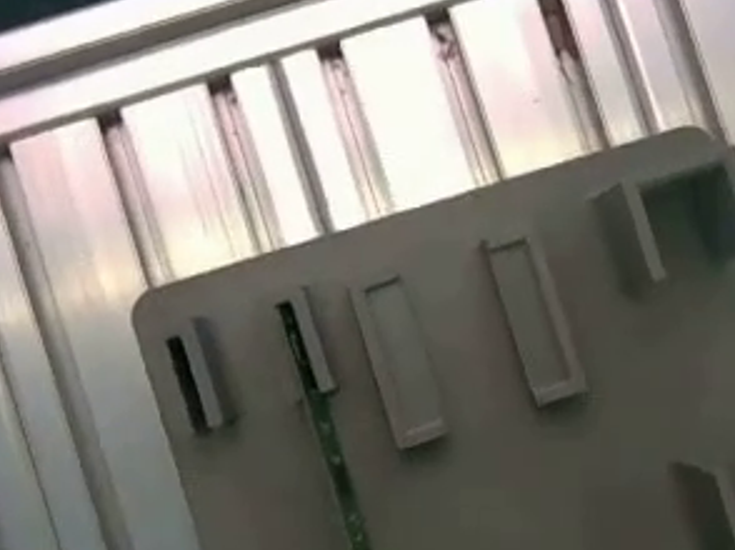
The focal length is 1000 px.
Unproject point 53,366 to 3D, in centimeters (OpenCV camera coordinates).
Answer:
(-10.7, 3.1, 34.4)

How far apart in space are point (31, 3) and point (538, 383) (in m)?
1.033

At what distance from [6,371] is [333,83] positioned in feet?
0.491

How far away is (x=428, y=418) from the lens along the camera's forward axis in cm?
32.2

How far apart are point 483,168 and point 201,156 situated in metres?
0.098

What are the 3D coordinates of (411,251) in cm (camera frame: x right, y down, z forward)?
(1.5, -0.8, 33.4)

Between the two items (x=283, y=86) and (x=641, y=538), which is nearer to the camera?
(x=641, y=538)

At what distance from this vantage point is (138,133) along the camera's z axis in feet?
1.137

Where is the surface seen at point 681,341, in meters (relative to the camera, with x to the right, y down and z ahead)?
(0.107, 0.023, 0.332)

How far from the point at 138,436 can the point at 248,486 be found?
0.138ft

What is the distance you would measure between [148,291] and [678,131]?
18.9cm

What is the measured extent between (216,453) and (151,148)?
0.350 feet

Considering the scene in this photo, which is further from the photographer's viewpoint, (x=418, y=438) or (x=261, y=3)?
(x=261, y=3)

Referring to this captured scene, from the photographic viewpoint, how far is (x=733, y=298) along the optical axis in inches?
13.11

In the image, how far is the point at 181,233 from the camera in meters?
0.343

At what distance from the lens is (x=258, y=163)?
346 millimetres

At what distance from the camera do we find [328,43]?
0.349 meters

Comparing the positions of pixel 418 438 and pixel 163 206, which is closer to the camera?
pixel 418 438

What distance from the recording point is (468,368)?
0.331 m

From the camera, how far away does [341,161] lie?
34.5cm

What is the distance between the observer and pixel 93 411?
0.340m
